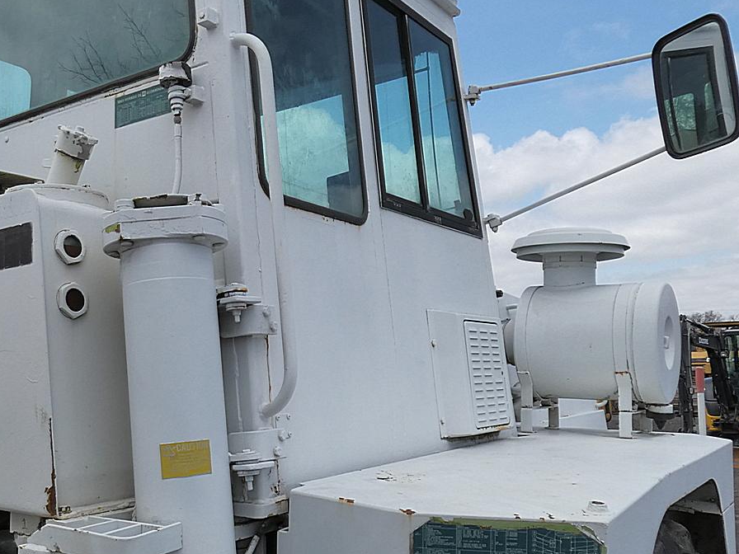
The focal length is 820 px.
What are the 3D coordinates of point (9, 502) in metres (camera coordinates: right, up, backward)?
(-0.78, -0.49, -1.67)

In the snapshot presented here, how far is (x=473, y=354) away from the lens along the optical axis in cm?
281

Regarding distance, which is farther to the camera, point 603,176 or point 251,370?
point 603,176

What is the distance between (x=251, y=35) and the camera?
2020 millimetres

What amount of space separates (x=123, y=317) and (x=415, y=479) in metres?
0.80

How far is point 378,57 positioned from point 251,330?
1.29 metres

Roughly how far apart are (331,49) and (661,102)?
120 centimetres

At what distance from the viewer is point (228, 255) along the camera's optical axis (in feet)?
6.19

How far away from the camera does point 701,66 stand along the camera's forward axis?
2.86 metres

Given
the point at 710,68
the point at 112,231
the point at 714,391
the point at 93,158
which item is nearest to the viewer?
the point at 112,231

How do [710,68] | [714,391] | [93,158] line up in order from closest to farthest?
[93,158]
[710,68]
[714,391]

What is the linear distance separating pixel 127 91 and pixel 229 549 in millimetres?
1218

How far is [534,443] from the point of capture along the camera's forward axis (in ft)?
9.44

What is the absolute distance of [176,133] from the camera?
186 cm

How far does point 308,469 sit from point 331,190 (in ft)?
2.62

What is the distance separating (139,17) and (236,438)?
3.87 feet

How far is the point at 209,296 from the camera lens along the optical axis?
66.6 inches

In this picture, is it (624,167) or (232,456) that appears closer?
(232,456)

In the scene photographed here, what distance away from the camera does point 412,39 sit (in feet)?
9.80

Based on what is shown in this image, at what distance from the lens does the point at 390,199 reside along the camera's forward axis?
2.55 m

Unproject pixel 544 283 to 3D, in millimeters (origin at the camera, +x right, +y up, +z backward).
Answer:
(711, -28, -3484)

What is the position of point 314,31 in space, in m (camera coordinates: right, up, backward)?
(-0.17, 0.71, -2.40)

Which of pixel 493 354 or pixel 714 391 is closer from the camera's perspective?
pixel 493 354
